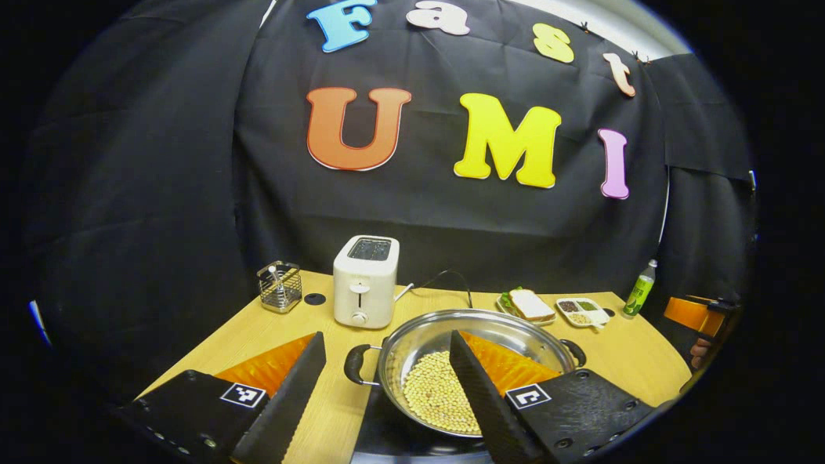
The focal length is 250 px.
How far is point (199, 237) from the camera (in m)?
0.576
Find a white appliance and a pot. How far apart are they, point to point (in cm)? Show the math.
White appliance: pixel (367, 256), depth ≈ 49.8 cm
Pot: pixel (419, 338), depth ≈ 34.3 cm
Offset in the image plane ≈ 15.4 cm
Depth offset = 49.8 - 34.3 = 15.5 cm
Straight-line distance = sqrt(offset in the image plane^2 + depth offset^2) = sqrt(15.4^2 + 15.5^2) = 21.8 cm
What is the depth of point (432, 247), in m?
0.736
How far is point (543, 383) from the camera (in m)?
0.066
